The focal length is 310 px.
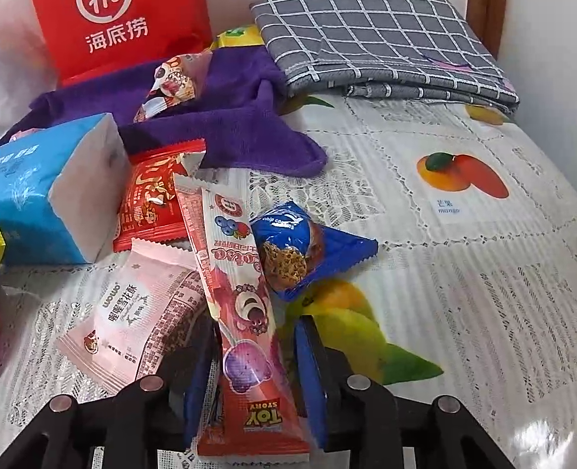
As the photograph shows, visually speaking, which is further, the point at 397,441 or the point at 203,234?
the point at 203,234

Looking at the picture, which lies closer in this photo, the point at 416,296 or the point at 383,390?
the point at 383,390

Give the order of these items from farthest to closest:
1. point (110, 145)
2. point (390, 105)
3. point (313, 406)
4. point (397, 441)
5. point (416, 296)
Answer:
point (390, 105), point (110, 145), point (416, 296), point (313, 406), point (397, 441)

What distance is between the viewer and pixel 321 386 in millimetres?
76

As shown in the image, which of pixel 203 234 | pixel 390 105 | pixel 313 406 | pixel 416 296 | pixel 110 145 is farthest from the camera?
pixel 390 105

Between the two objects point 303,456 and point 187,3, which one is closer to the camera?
point 303,456

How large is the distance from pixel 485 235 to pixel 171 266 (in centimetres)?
17.8

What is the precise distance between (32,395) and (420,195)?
24.8cm

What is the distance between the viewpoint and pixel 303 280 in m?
0.126

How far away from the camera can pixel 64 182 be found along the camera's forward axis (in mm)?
126

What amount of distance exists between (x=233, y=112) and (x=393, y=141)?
0.126 meters

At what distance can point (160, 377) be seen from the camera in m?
0.074

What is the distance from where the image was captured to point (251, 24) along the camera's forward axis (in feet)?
1.183

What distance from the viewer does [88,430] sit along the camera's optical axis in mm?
54

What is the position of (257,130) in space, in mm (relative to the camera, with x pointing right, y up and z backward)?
(-19, 68, -190)

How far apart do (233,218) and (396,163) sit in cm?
14.1

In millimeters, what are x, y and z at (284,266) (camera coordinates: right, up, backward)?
(-1, -13, -122)

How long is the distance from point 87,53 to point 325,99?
33.2cm

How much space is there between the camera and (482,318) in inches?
4.88

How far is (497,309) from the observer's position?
0.126m

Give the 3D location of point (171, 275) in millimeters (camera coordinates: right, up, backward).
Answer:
(-52, -18, -129)

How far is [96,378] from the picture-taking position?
98mm

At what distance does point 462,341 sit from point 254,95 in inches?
9.30
